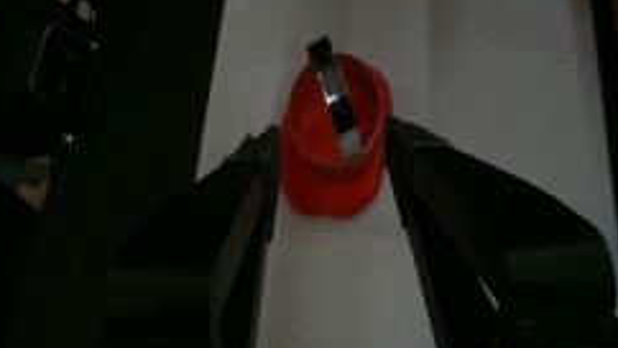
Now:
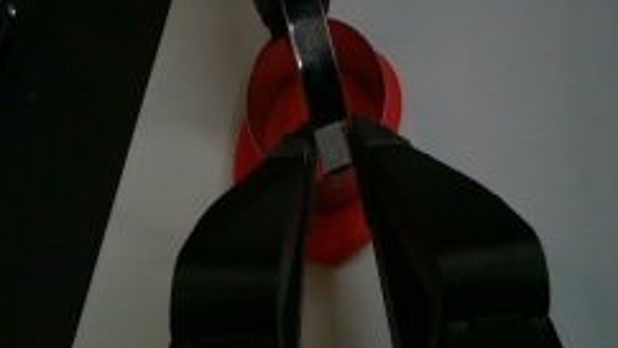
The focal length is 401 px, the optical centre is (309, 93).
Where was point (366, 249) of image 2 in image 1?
[373, 208]
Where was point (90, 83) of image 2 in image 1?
[165, 101]
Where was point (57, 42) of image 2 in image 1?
[134, 70]
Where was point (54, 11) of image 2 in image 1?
[128, 46]
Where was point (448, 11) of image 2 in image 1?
[423, 32]
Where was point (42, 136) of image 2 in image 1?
[135, 143]
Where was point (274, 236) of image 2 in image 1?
on the gripper
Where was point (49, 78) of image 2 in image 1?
[133, 99]
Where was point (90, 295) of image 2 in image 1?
hidden
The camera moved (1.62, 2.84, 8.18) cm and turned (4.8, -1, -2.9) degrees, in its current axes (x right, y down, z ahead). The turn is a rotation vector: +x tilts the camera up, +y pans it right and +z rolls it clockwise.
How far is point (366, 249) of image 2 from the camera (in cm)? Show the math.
In image 1: (373, 208)
Lens distortion: small, but non-square pixels can throw off triangulation
Depth by eye ~ 17.3 cm
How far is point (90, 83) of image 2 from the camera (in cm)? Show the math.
In image 1: (165, 101)
Lens distortion: small
Corrected for the turn = (165, 101) rotated by (-4.8, 1, 2.9) degrees = (171, 127)
Shift in x = 171 - 90 = 81 px
Pixels from centre = 171 - 309 = -138 px
Depth = (focal length * move right - pixels from centre * move ahead) / shift = (401 * 1.62 - (-138) * 8.18) / 81 = (649.62 - (-1128.84)) / 81 = 1778.46 / 81 = 22.0 cm
